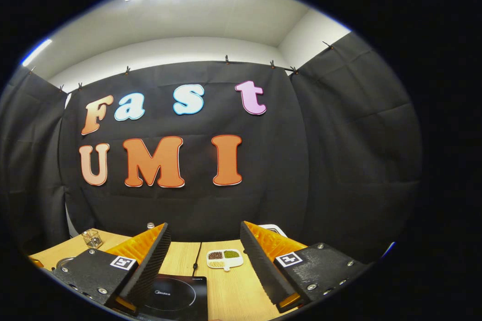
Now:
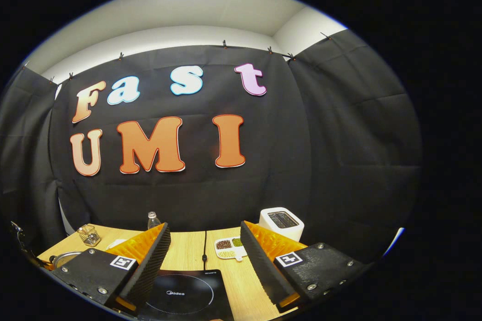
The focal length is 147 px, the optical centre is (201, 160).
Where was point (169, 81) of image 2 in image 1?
[172, 100]
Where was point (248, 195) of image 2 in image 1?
[244, 212]
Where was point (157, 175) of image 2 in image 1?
[159, 190]
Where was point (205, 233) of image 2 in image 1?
[200, 244]
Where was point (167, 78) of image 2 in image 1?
[170, 97]
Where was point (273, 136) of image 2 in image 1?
[271, 155]
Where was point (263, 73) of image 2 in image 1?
[263, 91]
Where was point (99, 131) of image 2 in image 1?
[106, 145]
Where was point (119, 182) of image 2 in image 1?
[123, 193]
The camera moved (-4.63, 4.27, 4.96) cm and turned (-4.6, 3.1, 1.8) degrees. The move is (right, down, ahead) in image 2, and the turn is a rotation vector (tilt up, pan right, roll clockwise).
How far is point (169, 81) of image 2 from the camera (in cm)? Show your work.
Same point in image 1: (172, 100)
Lens distortion: too large to triangulate
Depth ≈ 69.0 cm
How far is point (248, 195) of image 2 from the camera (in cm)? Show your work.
Same point in image 1: (244, 212)
Lens distortion: too large to triangulate
Depth ≈ 72.1 cm
